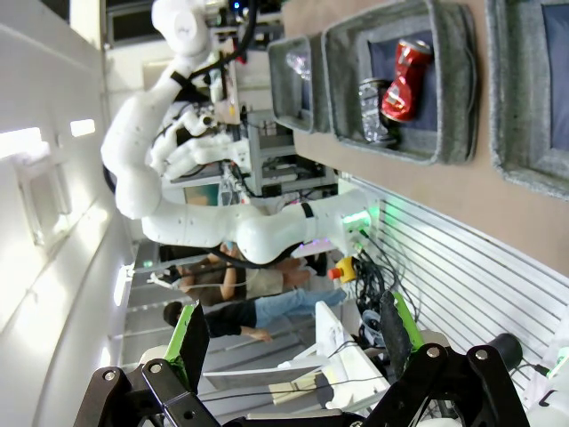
Input: From this vantage point, how far off is the spot at pixel (84, 381)? Tell me briefly.
Output: It's 233.8 centimetres away.
Input: I'm wondering how far the spot at pixel (316, 222) is from the spot at pixel (77, 347). Tell me briefly.
Output: They're about 279.7 centimetres apart.
Input: Tell me the distance from the viewpoint to the spot at pixel (316, 222). Tell me briefly.
Output: 90.4 centimetres, roughly.
Input: Tell me the distance from the camera to the spot at pixel (126, 55). Tell me briefly.
Output: It's roughly 463.0 centimetres from the lens.
Input: closer one? the spot at pixel (544, 257) / the spot at pixel (77, 347)
Tell me briefly.
Output: The spot at pixel (544, 257), I think.
Input: please estimate depth for the spot at pixel (546, 103)
Tell me briefly.
Output: It's about 24.5 centimetres away.
Input: how far between the spot at pixel (378, 161) and the spot at pixel (544, 257)
Tell me briefly.
Output: Around 37.5 centimetres, point to point.
Input: quick q: the spot at pixel (378, 161) under 28 centimetres from the cam? True or false?
Output: False.
